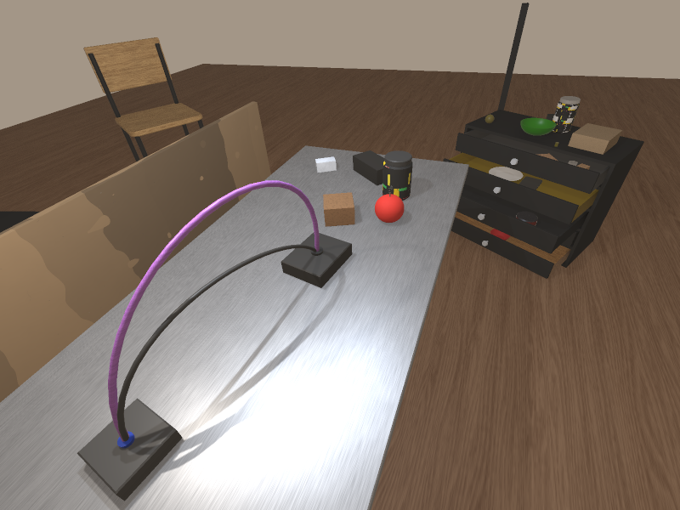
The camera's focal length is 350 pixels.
Q: Of the block seen at <325, 164> and the spot at pixel <386, 361>, which sits deeper in the scene?
A: block seen at <325, 164>
Q: How far does the block seen at <325, 164> sit from the jar seen at <397, 173> (cm)? Digits only.
A: 29.1
Q: How much distance lies between the box seen at <369, 166> and the spot at pixel <68, 337>, point to point (cm)? Digits only.
A: 87.1
